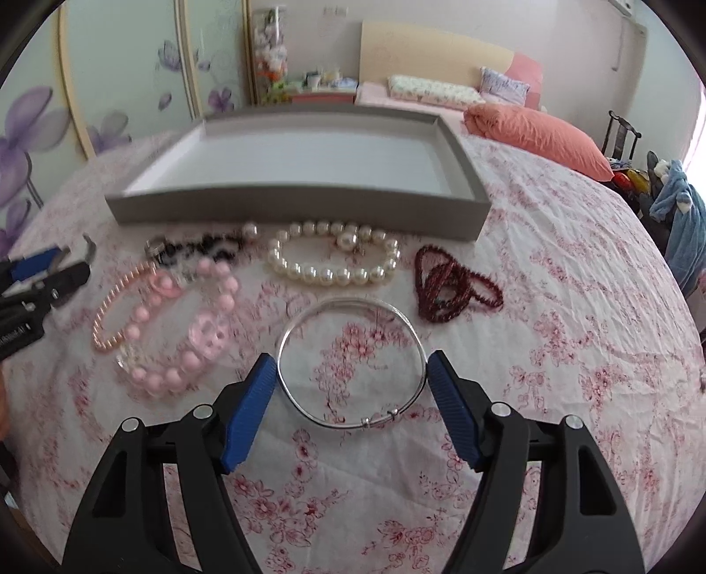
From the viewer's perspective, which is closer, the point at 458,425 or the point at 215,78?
the point at 458,425

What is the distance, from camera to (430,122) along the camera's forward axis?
0.29 m

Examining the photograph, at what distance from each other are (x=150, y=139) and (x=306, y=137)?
344 millimetres

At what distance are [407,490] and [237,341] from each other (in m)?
0.11

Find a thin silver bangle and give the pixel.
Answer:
(353, 309)

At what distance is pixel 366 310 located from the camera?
0.14 metres

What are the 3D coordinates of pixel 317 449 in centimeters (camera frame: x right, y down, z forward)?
(-1.5, 6.9, 10.1)

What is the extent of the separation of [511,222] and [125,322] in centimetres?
30.4

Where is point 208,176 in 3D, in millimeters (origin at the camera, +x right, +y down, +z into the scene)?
(-145, -110, 231)

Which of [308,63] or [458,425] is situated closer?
[458,425]

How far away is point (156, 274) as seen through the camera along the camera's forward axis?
0.467 ft

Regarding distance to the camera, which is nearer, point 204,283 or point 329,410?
point 329,410

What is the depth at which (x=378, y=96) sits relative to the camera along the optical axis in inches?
56.16

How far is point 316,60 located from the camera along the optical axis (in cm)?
155.3

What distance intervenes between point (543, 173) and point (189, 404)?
0.44 metres

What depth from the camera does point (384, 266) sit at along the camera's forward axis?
0.16 m

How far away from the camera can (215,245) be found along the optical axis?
0.17 metres

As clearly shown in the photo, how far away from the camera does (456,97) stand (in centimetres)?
133.4
